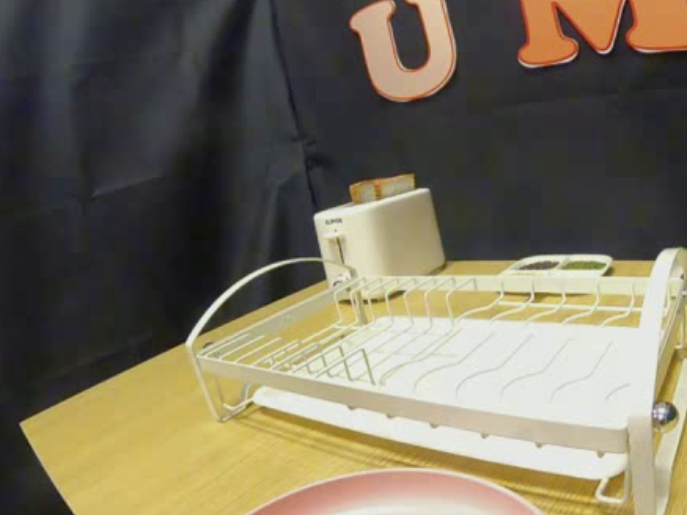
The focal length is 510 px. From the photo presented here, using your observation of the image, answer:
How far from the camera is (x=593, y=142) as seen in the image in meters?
0.75

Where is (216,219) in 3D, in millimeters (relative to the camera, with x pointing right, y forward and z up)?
(-288, 1135, 104)

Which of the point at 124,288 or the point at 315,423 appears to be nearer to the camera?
the point at 315,423

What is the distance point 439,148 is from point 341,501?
33.75 inches

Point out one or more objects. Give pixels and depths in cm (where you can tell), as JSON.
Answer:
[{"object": "white toaster", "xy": [379, 230], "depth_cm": 72.0}, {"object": "small divided tray", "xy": [557, 264]}, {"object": "white dish rack", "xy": [458, 363], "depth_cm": 43.6}]

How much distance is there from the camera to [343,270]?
2.421 feet

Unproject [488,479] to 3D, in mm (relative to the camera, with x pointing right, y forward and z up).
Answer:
(82, 269, -151)

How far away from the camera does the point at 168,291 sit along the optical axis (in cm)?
107.5

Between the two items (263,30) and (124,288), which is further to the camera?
(263,30)

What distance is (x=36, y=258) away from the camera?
918 mm

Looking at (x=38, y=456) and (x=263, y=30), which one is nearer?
(x=38, y=456)

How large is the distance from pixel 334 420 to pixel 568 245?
630mm

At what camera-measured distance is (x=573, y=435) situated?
187 millimetres

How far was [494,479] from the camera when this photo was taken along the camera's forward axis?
26.7 cm

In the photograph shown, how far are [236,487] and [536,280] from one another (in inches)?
12.86

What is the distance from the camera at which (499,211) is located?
3.021ft

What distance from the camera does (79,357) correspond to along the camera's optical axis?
37.92 inches

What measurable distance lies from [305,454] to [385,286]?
258mm
